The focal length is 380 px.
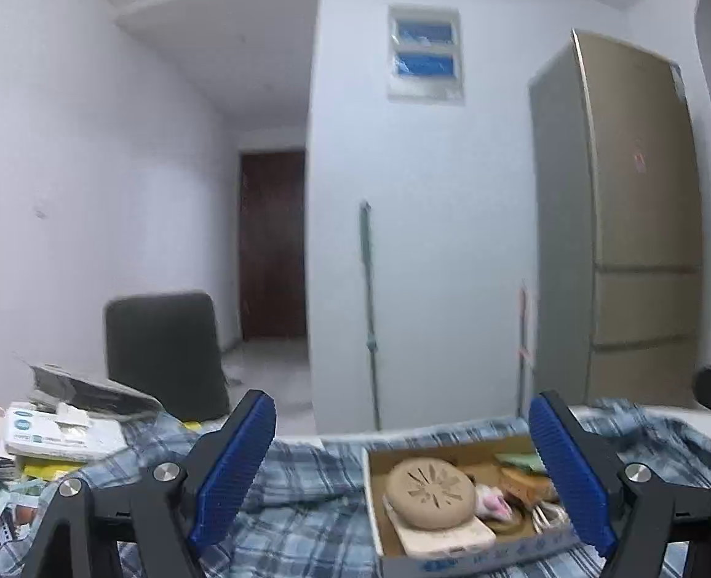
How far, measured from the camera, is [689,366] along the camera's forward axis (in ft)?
3.184

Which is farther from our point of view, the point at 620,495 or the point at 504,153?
the point at 504,153

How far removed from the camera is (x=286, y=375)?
3140 millimetres

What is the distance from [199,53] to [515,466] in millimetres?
2972

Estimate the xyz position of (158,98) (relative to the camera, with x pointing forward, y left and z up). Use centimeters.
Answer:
(223.7, 148.1, 136.3)

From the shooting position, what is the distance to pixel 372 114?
1440mm

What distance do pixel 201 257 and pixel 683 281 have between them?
3435 millimetres

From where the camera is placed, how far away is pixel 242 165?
162.17 inches

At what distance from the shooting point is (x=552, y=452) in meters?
0.087

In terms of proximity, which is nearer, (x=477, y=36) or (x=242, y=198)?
(x=477, y=36)

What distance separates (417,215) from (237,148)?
3353 mm

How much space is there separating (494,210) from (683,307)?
2.798 feet

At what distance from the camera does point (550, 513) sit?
0.292m

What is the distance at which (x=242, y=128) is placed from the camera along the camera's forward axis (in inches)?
159.68

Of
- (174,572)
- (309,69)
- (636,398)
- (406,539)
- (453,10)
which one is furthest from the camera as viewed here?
(309,69)

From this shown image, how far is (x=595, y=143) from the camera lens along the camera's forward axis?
92.8 cm

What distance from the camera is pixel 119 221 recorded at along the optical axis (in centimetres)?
196.9

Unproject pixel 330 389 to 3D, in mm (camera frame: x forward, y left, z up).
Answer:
(1529, 108, -416)

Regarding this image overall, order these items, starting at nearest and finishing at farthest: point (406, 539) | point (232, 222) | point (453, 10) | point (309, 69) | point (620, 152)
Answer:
point (406, 539) → point (620, 152) → point (453, 10) → point (309, 69) → point (232, 222)

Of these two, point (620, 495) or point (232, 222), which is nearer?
point (620, 495)

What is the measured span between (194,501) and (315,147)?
1.530 metres

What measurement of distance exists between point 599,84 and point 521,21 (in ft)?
2.577

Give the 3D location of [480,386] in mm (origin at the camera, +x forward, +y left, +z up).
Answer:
(1499, -520, -416)
